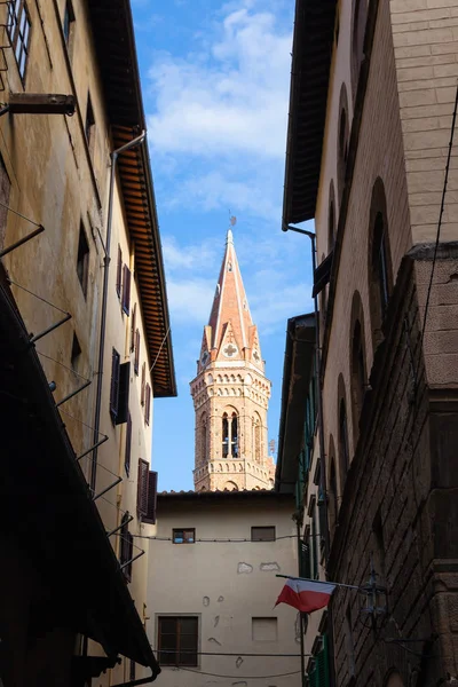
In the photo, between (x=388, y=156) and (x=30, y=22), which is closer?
(x=388, y=156)

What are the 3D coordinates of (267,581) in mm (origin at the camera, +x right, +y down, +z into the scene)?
(1179, 7300, 30625)

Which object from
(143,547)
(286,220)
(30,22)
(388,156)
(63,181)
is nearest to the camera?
(388,156)

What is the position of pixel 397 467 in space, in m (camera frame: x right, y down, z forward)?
(1.56, 1.15, 9.23)

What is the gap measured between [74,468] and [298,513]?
71.9 ft

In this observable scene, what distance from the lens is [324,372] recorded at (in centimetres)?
1847

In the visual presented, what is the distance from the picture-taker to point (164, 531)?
31516 mm

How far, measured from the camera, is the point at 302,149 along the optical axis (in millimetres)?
18656

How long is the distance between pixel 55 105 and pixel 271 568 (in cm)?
2252

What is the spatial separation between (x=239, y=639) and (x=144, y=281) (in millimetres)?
12204

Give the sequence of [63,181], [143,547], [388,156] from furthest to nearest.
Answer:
[143,547]
[63,181]
[388,156]

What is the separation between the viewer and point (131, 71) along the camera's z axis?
17859 millimetres

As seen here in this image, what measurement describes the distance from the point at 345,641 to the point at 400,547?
620 cm

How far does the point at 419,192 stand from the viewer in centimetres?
877

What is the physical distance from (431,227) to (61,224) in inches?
261

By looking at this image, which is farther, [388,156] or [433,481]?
[388,156]

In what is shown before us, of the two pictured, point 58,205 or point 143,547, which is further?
point 143,547

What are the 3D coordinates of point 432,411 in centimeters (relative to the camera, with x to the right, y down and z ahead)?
(162, 54, 793)

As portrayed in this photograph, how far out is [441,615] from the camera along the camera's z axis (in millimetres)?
7414

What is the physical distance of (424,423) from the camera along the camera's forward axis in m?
8.08

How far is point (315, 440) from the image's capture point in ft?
72.3

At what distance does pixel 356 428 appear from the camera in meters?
13.3

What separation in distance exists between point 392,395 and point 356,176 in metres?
3.84
